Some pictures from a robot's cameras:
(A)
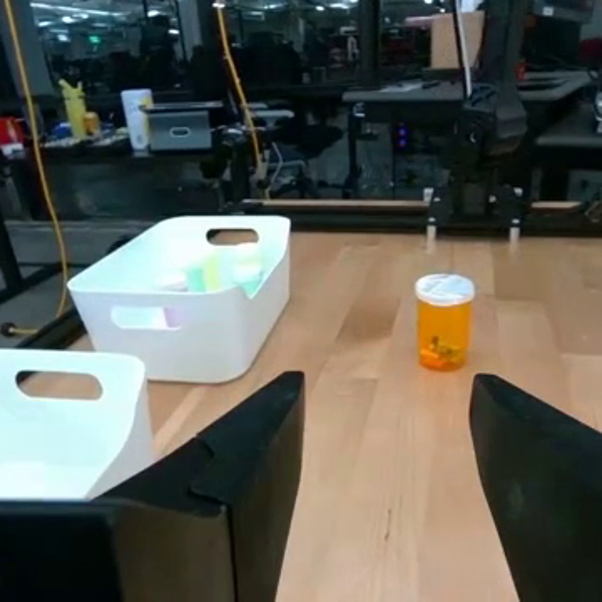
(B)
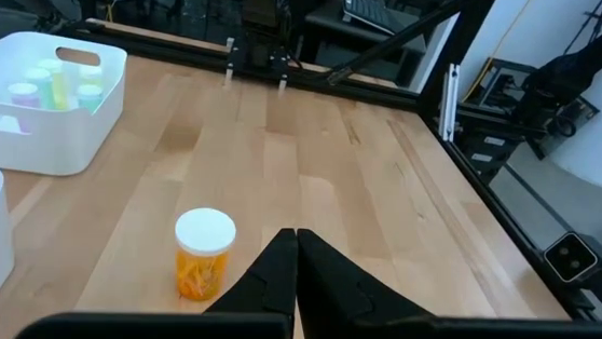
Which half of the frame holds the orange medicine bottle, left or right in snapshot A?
right
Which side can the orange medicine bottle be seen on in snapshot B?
left
